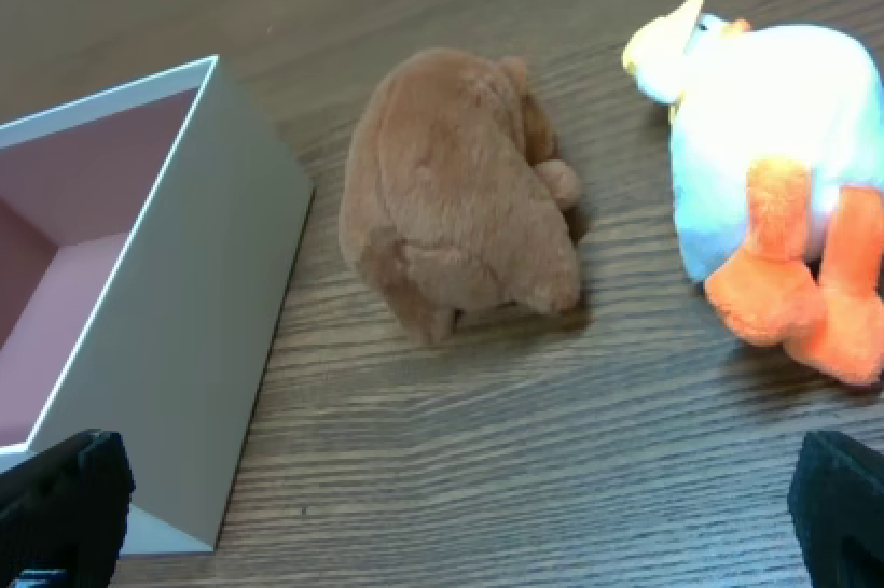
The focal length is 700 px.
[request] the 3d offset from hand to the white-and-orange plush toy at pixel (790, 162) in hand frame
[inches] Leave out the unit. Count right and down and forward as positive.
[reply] [3.9, -0.1, 4.7]
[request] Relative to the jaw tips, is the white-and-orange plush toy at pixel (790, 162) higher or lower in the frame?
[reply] higher
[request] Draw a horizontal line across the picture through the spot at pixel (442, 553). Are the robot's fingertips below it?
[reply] no
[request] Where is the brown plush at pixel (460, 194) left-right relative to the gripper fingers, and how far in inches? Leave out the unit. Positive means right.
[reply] 0.1
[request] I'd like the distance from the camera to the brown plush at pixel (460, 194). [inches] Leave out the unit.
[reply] 9.2
